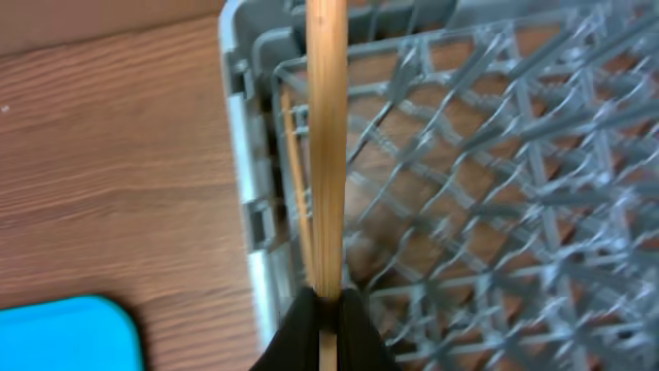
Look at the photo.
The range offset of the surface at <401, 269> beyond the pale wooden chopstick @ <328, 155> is 0.206 meters.
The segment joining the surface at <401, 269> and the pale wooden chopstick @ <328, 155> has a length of 0.228 meters.
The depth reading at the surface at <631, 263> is 0.257 meters.
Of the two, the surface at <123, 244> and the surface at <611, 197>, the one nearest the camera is the surface at <611, 197>.
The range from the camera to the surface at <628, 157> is 0.264 meters.
